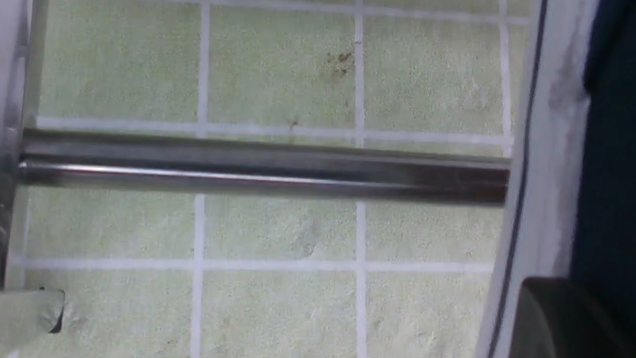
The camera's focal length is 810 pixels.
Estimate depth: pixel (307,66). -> The camera's distance to pixel (307,66) comes out to 24.6 cm.
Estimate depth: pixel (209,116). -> The camera's distance to pixel (209,116) comes out to 23.7 cm.
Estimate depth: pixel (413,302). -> The camera's distance to pixel (413,302) comes out to 24.3 cm.
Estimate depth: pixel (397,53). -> The camera's distance to pixel (397,53) comes out to 25.3 cm.
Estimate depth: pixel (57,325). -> The camera's distance to pixel (57,325) comes out to 21.4 cm.
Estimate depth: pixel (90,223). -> The camera's distance to pixel (90,223) comes out to 22.5 cm.
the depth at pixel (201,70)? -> The picture puts pixel (201,70) at a depth of 23.8 cm.
